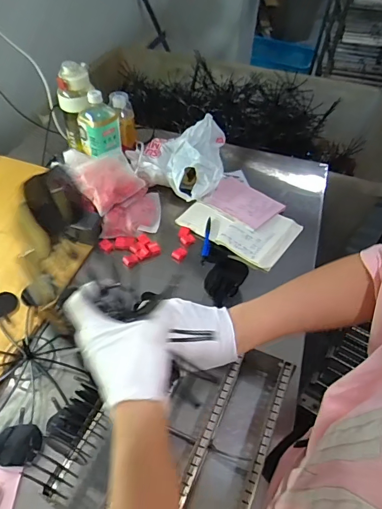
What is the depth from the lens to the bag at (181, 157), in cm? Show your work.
Edges: (137, 175), (225, 135)
Real size parallel to the image plane ~ 23.9 cm
Apparent size = sqrt((225 - 137)**2 + (175 - 135)**2) = 97 px
Focal length ~ 390 px
Distance = focal length * real size / apparent size = 390 * 23.9 / 97 = 96.1 cm
